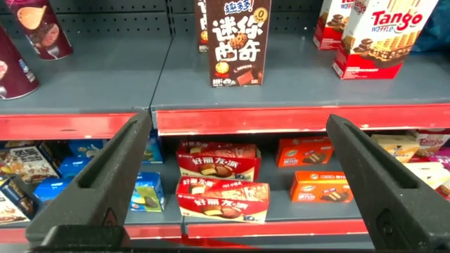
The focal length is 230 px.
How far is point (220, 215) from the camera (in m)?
0.636
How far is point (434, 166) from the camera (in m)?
0.625
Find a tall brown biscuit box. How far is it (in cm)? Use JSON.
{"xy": [238, 18], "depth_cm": 32.4}
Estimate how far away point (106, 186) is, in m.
0.074
